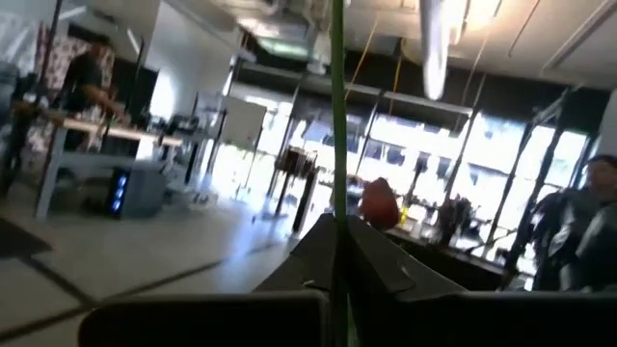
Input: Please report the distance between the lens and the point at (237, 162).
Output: 480 cm.
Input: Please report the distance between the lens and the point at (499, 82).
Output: 408 cm.
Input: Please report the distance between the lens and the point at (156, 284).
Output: 205 cm.
